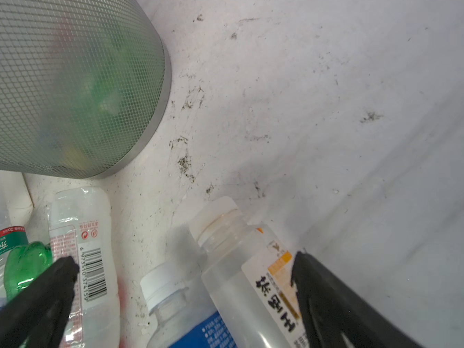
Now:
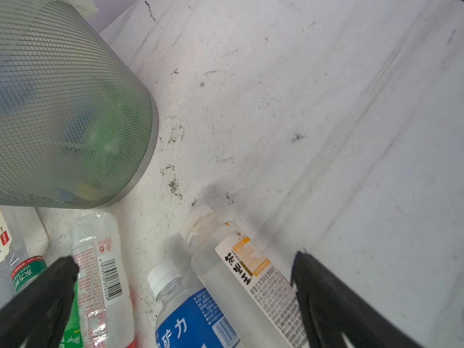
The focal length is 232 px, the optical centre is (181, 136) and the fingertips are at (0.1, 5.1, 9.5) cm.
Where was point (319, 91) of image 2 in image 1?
[412, 53]
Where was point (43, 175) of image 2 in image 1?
[21, 132]
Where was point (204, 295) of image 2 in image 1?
[217, 324]
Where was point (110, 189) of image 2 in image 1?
[104, 159]
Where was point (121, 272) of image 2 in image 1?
[109, 264]
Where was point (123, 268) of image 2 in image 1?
[112, 259]
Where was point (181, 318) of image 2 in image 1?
out of view
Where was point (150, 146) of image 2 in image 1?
[157, 110]
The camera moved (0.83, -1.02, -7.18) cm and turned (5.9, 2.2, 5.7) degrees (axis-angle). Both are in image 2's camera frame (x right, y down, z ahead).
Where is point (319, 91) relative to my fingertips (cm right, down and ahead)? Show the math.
Match in image 1: (412, 53)
Lens distortion: small
Without the rotation = (412, 53) rotated by (-5.9, -2.2, -5.7) degrees = (380, 61)
Disparity in x = 380 - 319 = 61 px
Pixels from centre = 380 - 181 = 199 px
Depth = (focal length * move right - pixels from centre * move ahead) / disparity = (232 * 0.83 - 199 * (-7.18)) / 61 = (192.56 - (-1428.82)) / 61 = 1621.38 / 61 = 26.6 cm
Right of the camera: about 15.7 cm
Down from the camera: about -4.8 cm
Offset = (right, down, depth) - fingertips = (15.7, -4.8, 26.6) - (0.1, 5.1, 9.5) = (15.6, -9.9, 17.1) cm
Would the fingertips close on that exact spot? no
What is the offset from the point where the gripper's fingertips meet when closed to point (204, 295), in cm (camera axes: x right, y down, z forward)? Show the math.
Match in image 1: (217, 324)
Lens distortion: small
Without the rotation = (217, 324) rotated by (-5.9, -2.2, -5.7) degrees = (232, 361)
Disparity in y = 361 - 295 = 66 px
Pixels from centre = 361 - 136 = 225 px
Depth = (focal length * move down - pixels from centre * move ahead) / disparity = (232 * (-1.02) - 225 * (-7.18)) / 66 = (-236.64 - (-1615.5)) / 66 = 1378.86 / 66 = 20.9 cm
Right of the camera: about 2.1 cm
Down from the camera: about 13.4 cm
Offset = (right, down, depth) - fingertips = (2.1, 13.4, 20.9) - (0.1, 5.1, 9.5) = (2.0, 8.3, 11.4) cm
Would the fingertips close on that exact spot? no
